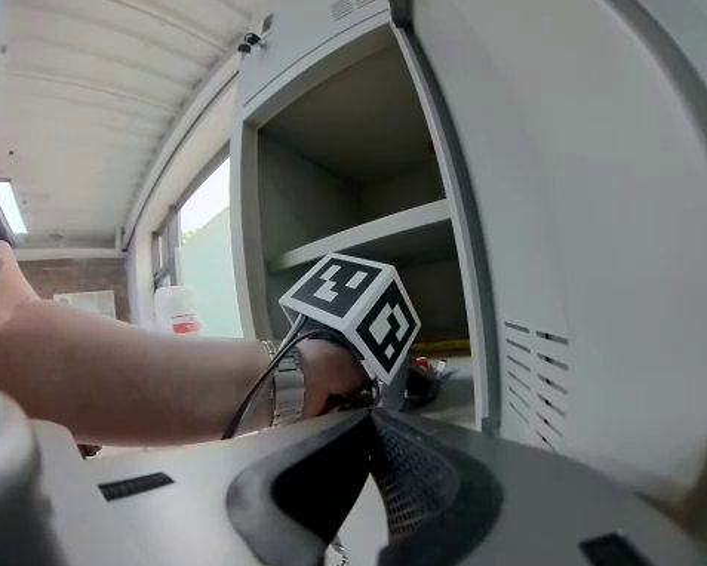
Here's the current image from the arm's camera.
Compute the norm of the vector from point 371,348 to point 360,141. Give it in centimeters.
40.6 centimeters
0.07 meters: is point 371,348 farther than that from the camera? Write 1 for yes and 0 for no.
1
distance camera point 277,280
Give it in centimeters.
30.5 centimeters
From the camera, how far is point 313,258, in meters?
0.281 meters
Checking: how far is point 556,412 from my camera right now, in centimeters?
6.5 centimeters
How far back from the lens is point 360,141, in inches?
15.6 inches
